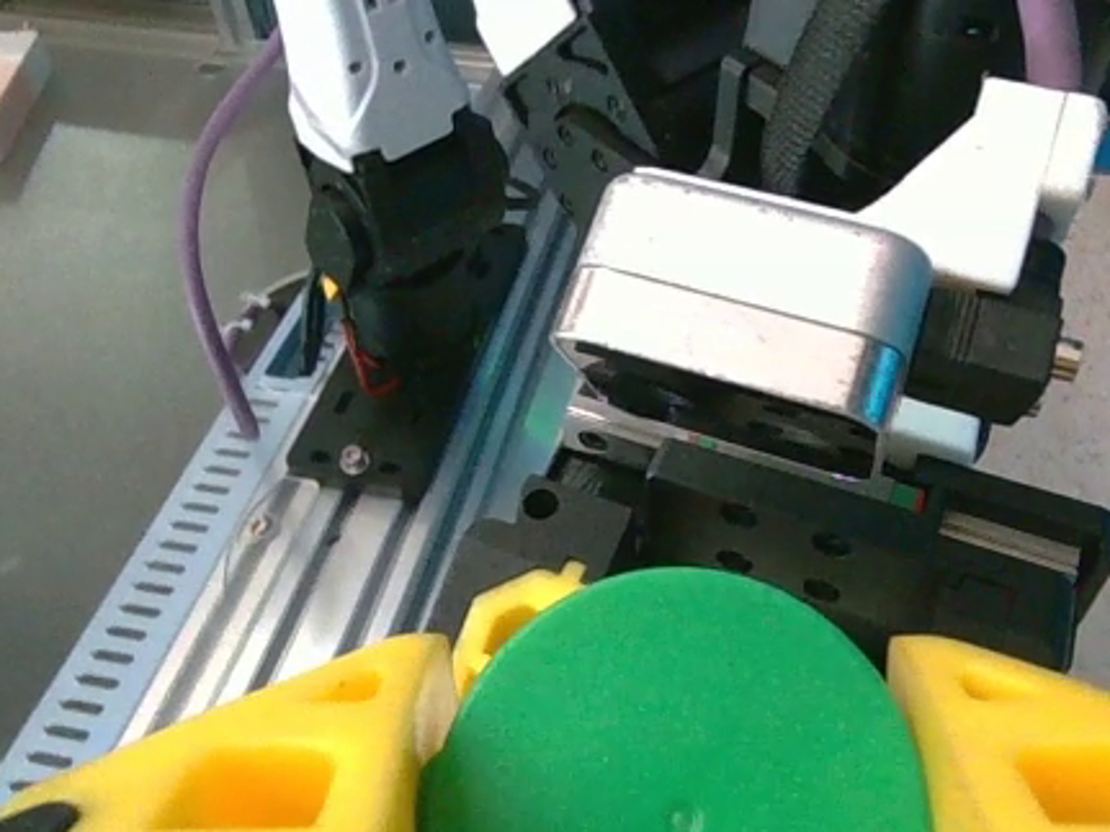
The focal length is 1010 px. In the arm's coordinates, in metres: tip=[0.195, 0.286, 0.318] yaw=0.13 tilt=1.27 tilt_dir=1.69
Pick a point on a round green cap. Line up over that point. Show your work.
Round green cap: at (660, 774)
Going straight down, the gripper lands at: (678, 694)
Gap right in the image ~ -0.003 m
Gap up in the image ~ -0.014 m
Image right, in the arm's axes = (cos(yaw), sin(yaw)) = (cos(0.13), sin(0.13)) = (0.992, 0.130)
Image up, in the arm's axes = (-sin(yaw), cos(yaw)) = (-0.130, 0.992)
Move = gap right * image right + gap up * image up = -0.003 * (0.992, 0.130) + (-0.014) * (-0.130, 0.992) = (-0.001, -0.014) m
Target = tip + move = (0.195, 0.286) + (-0.001, -0.014) = (0.194, 0.272) m
Distance to move = sqrt((-0.001)**2 + (-0.014)**2) = 0.014 m
Lined up to begin with (within 0.02 m)? 0.014 < 0.02, so yes
